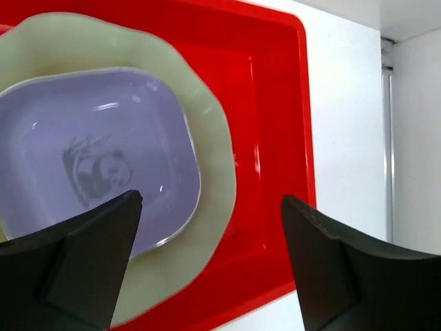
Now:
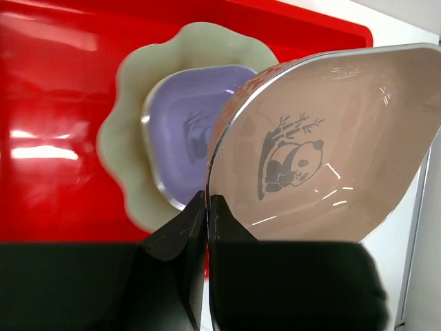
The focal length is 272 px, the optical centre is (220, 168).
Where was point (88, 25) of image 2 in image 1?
out of view
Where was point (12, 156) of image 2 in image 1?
out of view
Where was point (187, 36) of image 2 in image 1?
[34, 31]
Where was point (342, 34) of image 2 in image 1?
[267, 24]
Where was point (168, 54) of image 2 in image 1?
[4, 56]
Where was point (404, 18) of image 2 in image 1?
[340, 14]
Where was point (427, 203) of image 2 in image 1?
[398, 207]
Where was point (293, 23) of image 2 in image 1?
[201, 12]
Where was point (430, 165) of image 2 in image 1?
[393, 167]
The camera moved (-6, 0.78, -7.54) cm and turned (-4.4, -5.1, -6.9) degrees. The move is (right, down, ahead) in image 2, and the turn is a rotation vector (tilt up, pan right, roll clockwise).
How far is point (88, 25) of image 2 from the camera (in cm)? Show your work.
Same point in image 1: out of view, so can't triangulate
Depth ≈ 26.7 cm
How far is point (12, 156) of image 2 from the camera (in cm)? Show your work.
Same point in image 1: out of view, so can't triangulate
Depth ≈ 25.6 cm
